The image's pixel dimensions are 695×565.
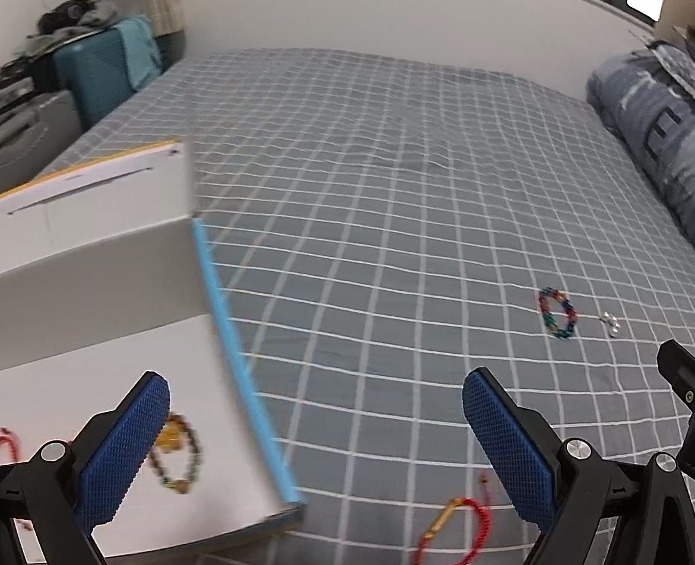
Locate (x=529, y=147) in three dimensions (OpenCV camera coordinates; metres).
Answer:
(0.435, -0.313, 0.745)

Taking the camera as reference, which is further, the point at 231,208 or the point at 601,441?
the point at 231,208

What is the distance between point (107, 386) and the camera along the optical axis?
0.278m

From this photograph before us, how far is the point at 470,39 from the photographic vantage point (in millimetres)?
914

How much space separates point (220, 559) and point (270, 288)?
27.1 cm

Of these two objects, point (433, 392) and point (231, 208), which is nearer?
point (433, 392)

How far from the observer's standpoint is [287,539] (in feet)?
0.708

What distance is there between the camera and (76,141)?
65.6cm

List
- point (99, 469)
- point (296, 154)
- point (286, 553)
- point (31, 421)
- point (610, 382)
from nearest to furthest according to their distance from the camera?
point (99, 469) < point (286, 553) < point (31, 421) < point (610, 382) < point (296, 154)

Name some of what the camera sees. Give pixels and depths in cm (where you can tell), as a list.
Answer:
- gold tube [441, 519]: 22.7 cm
- brown bead bracelet [181, 456]
- red bead bracelet [0, 440]

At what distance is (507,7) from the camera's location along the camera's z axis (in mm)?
807

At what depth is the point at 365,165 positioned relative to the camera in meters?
0.611

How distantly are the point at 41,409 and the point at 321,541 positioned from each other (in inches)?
11.24

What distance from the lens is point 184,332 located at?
33.2cm

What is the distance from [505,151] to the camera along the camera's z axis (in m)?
0.713

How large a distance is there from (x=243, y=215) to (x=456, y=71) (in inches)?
34.53

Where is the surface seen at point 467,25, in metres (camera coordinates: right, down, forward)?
(0.394, -0.789, 0.883)

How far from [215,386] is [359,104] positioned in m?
0.755
